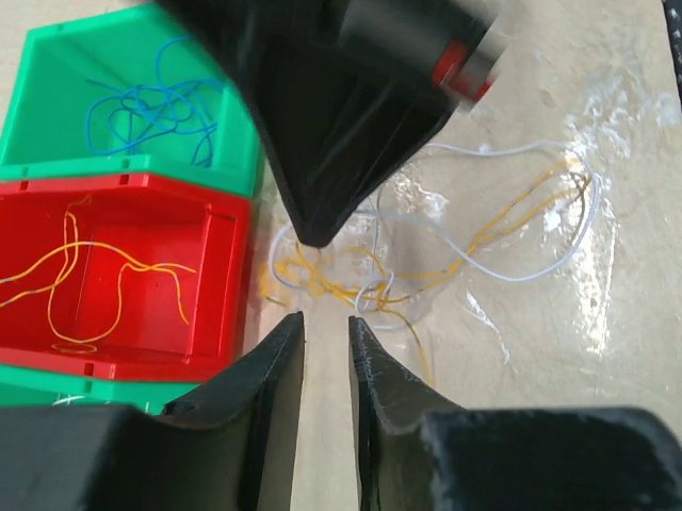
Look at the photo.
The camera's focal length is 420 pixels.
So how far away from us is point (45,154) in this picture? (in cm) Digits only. 31.2
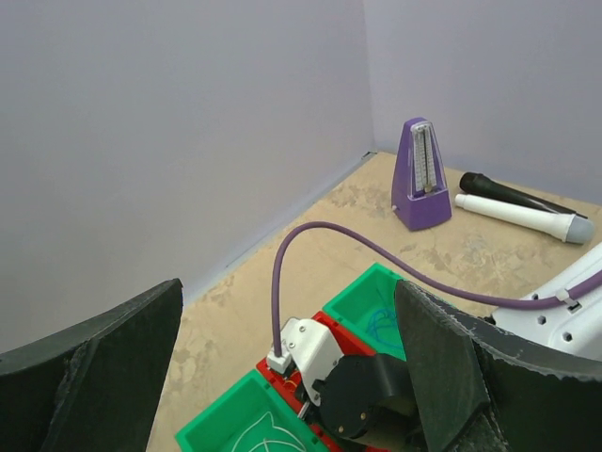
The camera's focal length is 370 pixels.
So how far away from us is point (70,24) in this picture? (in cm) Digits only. 46.1
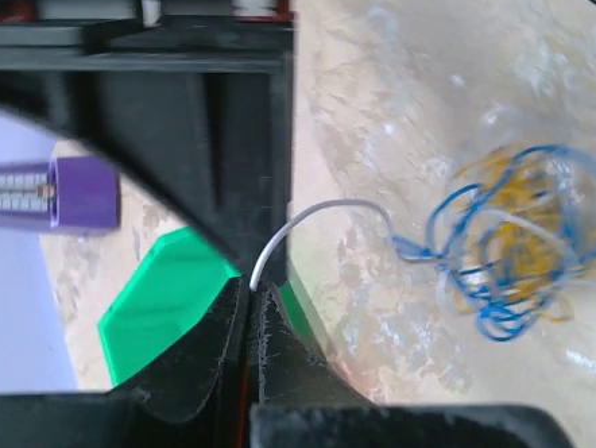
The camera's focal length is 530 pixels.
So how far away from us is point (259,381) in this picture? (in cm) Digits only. 8.2
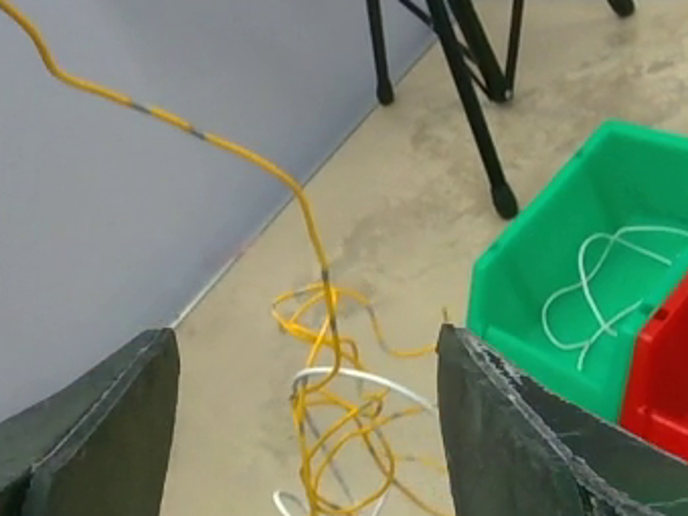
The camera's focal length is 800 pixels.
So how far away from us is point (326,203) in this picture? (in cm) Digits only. 77.6
